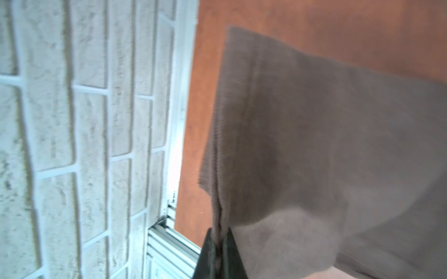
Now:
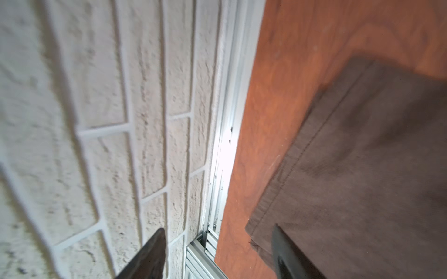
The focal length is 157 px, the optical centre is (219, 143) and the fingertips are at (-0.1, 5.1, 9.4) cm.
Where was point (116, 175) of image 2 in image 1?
[94, 127]
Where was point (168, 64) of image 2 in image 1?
[137, 58]
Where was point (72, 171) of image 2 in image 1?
[64, 111]
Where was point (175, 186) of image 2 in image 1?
[139, 156]
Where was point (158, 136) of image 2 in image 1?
[128, 107]
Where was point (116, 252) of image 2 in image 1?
[84, 203]
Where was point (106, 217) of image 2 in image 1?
[80, 162]
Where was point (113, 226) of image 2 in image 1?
[84, 173]
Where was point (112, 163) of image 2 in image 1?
[92, 115]
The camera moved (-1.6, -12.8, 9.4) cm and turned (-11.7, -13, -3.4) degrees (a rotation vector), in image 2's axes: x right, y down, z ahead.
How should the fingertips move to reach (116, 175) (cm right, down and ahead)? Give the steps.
Match in image 1: (94, 127)
Lens distortion: small
Corrected for the turn = (94, 127) rotated by (11.7, 13, 3.4) degrees = (142, 92)
Shift in y = 92 - 175 = -83 px
Pixels from centre = 92 - 143 = -51 px
Depth = (focal length × move down - pixels from centre × move ahead) / shift = (157 × (-12.8) - (-51) × 9.4) / (-83) = (-2009.6 - (-479.4)) / (-83) = -1530.2 / (-83) = 18.4 cm
Right of the camera ≈ -12.1 cm
Down from the camera ≈ 3.5 cm
From the fingertips = (right, down, depth) - fingertips = (-12.1, 3.5, 18.4) - (-0.1, 5.1, 9.4) = (-12.0, -1.6, 9.0) cm
Would closing now pinch that exact spot? no
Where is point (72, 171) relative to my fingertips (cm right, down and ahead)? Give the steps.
Match in image 1: (64, 111)
Lens distortion: small
Corrected for the turn = (64, 111) rotated by (11.7, 13, 3.4) degrees = (118, 77)
Shift in y = 77 - 171 = -94 px
Pixels from centre = 77 - 143 = -66 px
Depth = (focal length × move down - pixels from centre × move ahead) / shift = (157 × (-12.8) - (-66) × 9.4) / (-94) = (-2009.6 - (-620.4)) / (-94) = -1389.2 / (-94) = 14.8 cm
Right of the camera ≈ -14.0 cm
Down from the camera ≈ 2.4 cm
From the fingertips = (right, down, depth) - fingertips = (-14.0, 2.4, 14.8) - (-0.1, 5.1, 9.4) = (-13.9, -2.7, 5.4) cm
Would closing now pinch that exact spot? no
